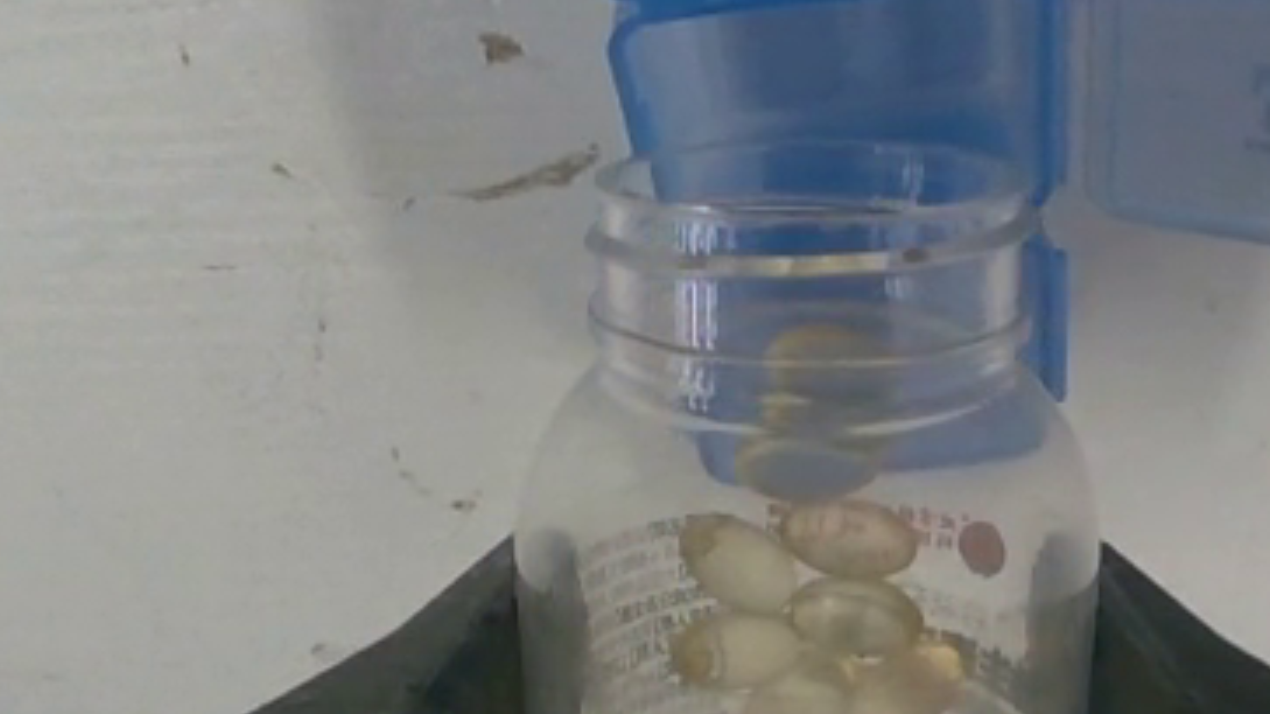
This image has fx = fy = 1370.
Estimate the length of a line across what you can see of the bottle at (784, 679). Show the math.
Physical span: about 4.8 cm
Edges: (526, 679), (1086, 679)
Span in pixels = 1086 - 526 = 560 px
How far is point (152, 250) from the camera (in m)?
0.154
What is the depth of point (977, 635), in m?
0.107
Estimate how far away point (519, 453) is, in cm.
18.0
